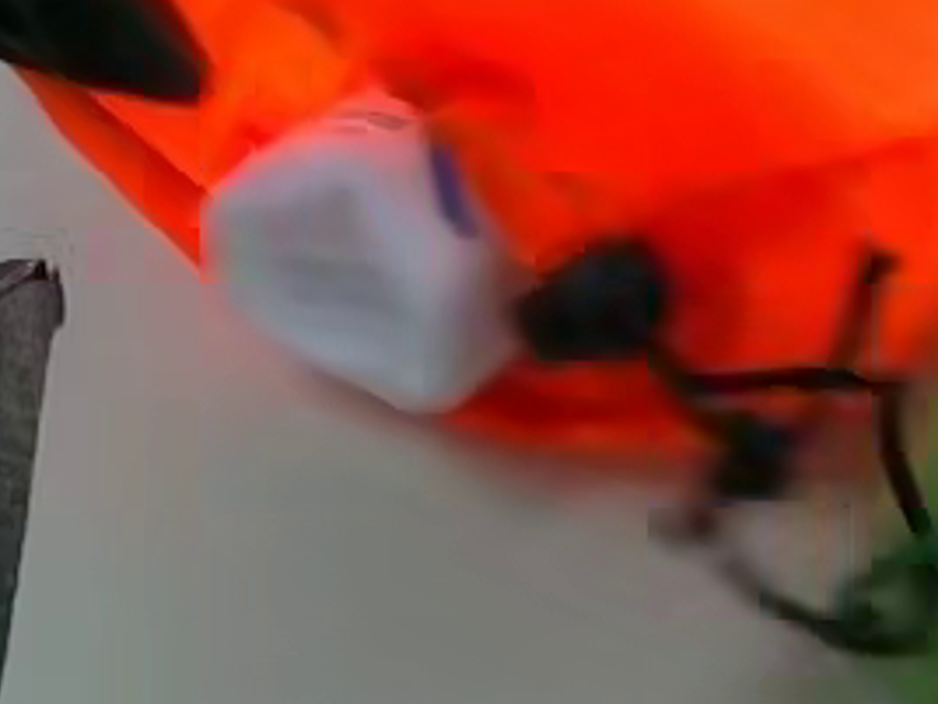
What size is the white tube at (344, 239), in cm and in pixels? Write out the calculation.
True size ~ 4.0 cm
Edges: (279, 142), (456, 407)
Size in the image = sqrt((456 - 279)**2 + (407 - 142)**2) = 319 px
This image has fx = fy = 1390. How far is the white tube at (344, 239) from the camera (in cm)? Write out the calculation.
Distance from the camera = focal length * true size / size in the image = 1390 * 4.0 / 319 = 17.4 cm
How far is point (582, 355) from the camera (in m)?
0.165
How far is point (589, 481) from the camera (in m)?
0.183
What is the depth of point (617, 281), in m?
0.159
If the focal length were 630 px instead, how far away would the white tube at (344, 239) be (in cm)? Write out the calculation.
Distance from the camera = focal length * true size / size in the image = 630 * 4.0 / 319 = 7.9 cm
